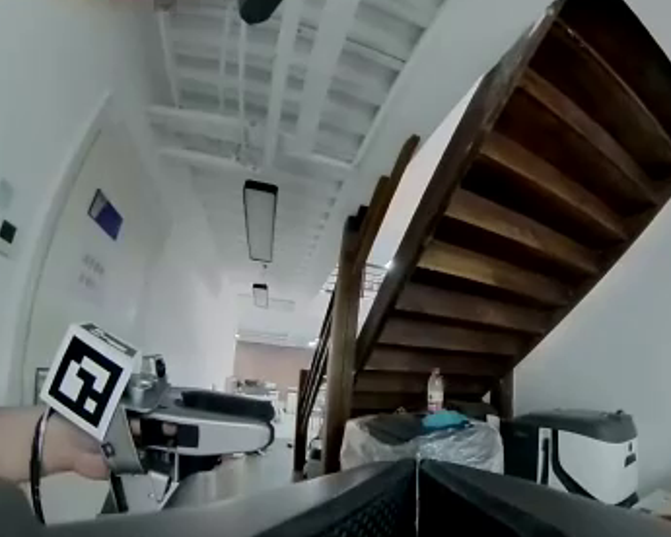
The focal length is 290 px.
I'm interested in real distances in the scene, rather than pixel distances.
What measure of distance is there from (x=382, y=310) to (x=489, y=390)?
1487mm

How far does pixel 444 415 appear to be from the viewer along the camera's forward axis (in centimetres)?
98.8

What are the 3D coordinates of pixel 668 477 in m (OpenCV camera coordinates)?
(1.600, 1.013, 0.597)

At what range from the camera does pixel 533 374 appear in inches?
68.38

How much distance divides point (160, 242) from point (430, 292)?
1782 millimetres

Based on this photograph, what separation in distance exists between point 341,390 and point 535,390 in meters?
1.447

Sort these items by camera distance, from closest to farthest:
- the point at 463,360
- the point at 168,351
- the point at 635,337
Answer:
the point at 635,337 < the point at 463,360 < the point at 168,351

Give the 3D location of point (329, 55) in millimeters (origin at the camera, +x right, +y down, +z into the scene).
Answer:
(-60, -791, 1021)

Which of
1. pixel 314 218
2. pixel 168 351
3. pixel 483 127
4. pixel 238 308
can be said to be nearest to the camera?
pixel 483 127

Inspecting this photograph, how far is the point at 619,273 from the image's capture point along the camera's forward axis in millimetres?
1227

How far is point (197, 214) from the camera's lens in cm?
266.9

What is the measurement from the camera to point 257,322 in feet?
17.493

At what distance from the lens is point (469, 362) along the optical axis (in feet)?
6.428

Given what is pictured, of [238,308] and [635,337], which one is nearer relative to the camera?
[635,337]

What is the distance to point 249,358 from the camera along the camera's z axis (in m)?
5.532

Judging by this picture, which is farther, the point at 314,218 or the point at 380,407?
the point at 314,218

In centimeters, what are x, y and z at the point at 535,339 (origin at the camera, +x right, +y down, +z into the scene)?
(142.9, 48.6, 172.7)

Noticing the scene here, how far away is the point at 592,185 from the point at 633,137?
32.2 cm

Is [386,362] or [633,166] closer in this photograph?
[633,166]

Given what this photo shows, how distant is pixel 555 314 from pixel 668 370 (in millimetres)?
844

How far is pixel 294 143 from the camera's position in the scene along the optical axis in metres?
1.508

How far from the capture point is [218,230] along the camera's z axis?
317.8cm

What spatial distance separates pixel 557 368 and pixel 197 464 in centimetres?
216.0
